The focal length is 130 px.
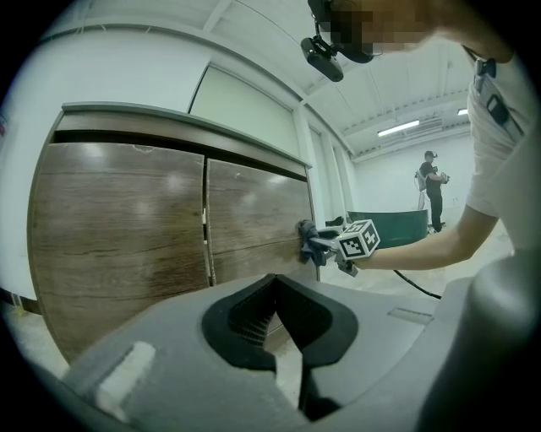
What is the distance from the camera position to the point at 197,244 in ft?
0.691

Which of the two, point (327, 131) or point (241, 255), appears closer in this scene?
point (241, 255)

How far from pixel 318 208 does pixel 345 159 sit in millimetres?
2494

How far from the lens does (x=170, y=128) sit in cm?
18.7

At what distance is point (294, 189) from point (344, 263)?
0.271m

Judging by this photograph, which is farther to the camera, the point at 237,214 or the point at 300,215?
the point at 300,215

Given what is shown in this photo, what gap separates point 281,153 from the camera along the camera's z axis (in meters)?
0.391

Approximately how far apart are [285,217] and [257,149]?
0.683ft

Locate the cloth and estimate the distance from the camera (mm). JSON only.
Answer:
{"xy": [305, 240], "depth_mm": 406}

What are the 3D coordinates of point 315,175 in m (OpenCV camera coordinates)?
(0.631, -0.517, 1.729)

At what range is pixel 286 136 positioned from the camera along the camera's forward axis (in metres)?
1.642

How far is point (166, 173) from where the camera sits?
0.186m

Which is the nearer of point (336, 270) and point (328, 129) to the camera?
point (336, 270)

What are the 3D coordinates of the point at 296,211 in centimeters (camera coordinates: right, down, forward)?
(8.0, -0.2, 40.6)

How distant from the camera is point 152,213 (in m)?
0.167

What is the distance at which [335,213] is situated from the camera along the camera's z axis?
2375 millimetres

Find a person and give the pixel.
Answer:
(434, 181)

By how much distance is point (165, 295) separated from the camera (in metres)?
0.156

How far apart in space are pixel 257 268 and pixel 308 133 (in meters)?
2.183
